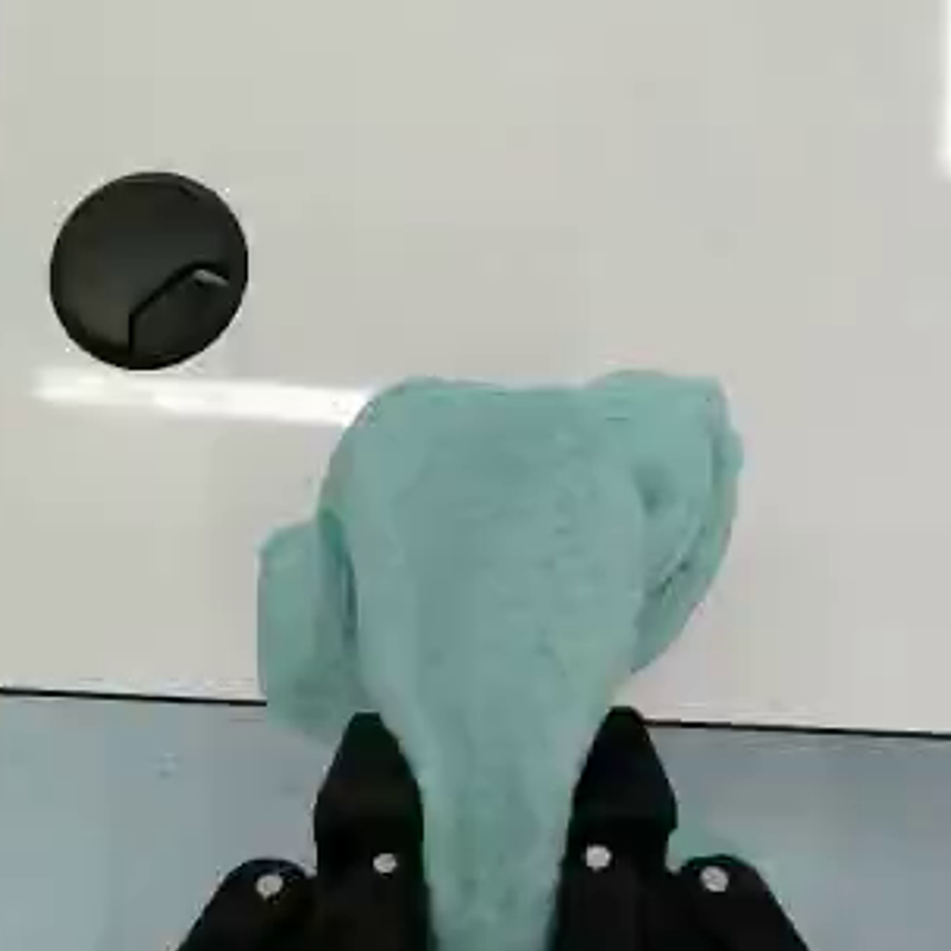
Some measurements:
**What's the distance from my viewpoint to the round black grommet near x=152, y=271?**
13.0 in.

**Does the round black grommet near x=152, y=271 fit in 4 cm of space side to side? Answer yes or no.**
No.

